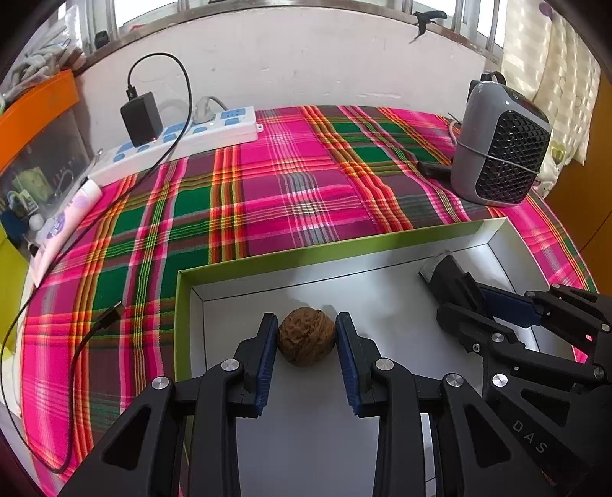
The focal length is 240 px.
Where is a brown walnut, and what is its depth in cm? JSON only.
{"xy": [306, 341], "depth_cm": 10.1}
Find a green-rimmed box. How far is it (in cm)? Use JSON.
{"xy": [325, 249], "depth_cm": 12.1}
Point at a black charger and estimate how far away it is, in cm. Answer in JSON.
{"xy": [141, 118], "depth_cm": 19.6}
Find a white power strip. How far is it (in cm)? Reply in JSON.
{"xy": [183, 141], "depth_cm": 22.7}
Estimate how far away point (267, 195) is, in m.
0.191
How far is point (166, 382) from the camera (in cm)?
6.3
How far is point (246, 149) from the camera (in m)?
0.240
